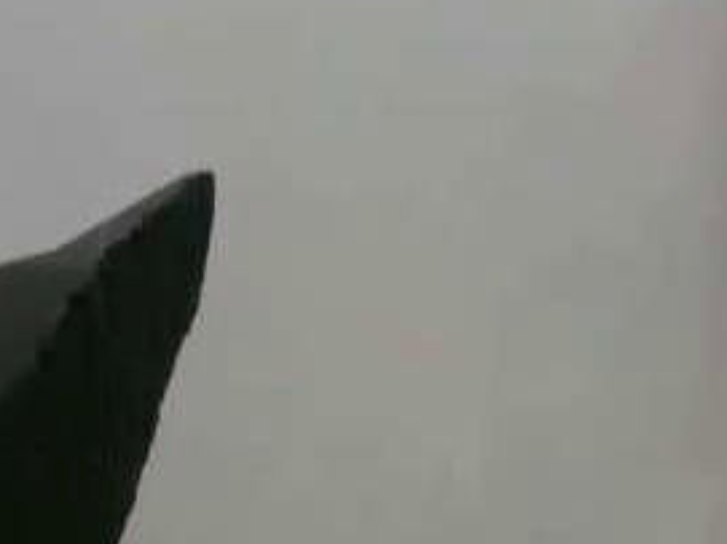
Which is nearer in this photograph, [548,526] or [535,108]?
[535,108]

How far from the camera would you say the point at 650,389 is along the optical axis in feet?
1.81

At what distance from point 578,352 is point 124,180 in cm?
28.4

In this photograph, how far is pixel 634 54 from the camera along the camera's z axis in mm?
469

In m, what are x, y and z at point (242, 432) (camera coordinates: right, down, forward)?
(-0.071, 0.074, 0.559)

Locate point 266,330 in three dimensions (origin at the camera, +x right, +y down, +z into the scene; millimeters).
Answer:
(-55, 26, 536)

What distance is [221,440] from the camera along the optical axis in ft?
1.84

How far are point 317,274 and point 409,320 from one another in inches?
2.32

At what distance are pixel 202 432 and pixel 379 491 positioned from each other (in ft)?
0.38

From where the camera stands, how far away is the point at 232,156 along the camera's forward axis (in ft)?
1.66

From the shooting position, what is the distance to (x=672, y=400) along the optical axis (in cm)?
55.3

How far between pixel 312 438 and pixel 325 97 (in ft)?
0.54

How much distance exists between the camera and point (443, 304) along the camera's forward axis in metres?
0.53

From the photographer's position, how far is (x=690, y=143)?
1.612ft

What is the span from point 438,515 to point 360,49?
0.802ft

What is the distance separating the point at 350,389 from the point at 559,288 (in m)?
0.14

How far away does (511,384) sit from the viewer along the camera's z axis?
553 millimetres

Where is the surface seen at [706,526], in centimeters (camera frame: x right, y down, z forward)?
(23.9, 13.3, 58.2)

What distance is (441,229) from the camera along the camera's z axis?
0.51 m
